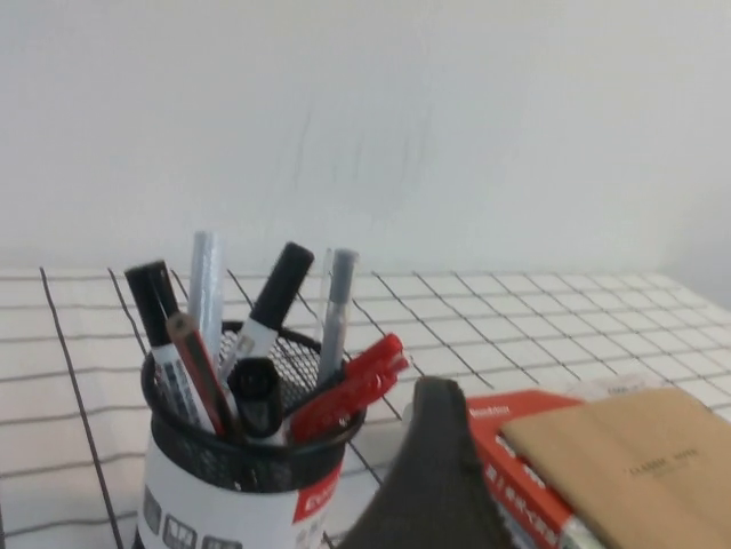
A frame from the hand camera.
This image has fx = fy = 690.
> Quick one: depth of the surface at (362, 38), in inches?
22.1
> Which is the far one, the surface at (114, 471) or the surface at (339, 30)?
surface at (339, 30)
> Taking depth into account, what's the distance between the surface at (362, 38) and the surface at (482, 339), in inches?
10.6
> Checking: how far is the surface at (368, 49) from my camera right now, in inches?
22.4
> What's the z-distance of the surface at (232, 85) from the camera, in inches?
21.0
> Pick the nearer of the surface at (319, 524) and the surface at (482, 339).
surface at (319, 524)
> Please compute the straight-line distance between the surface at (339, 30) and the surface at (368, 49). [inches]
1.2
